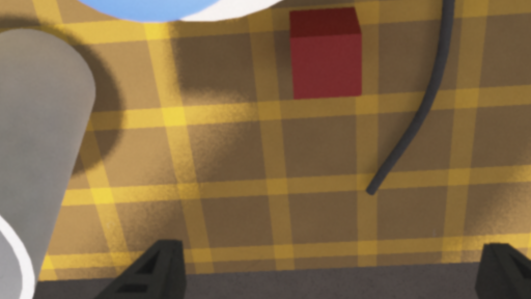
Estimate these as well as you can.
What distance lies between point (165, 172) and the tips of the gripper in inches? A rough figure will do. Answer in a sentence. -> The gap is 6 inches.
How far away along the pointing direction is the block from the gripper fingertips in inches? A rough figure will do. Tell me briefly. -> 4 inches.
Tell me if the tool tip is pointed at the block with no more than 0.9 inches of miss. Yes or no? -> yes
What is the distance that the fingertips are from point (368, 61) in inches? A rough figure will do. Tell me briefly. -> 5 inches, roughly.
